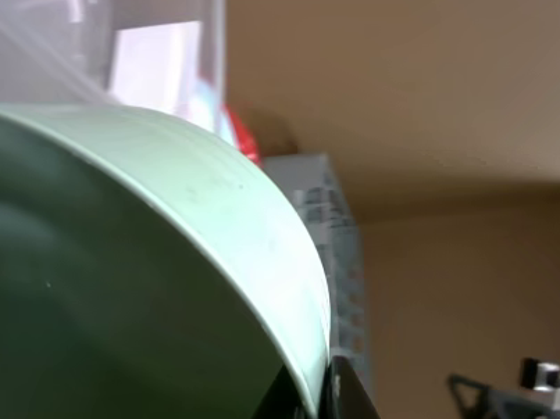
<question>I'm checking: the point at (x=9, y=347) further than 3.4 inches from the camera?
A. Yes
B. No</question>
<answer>A. Yes</answer>
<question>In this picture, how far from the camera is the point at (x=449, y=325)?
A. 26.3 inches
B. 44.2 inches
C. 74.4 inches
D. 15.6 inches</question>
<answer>B. 44.2 inches</answer>
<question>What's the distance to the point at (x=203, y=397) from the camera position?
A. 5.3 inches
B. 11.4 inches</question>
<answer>A. 5.3 inches</answer>
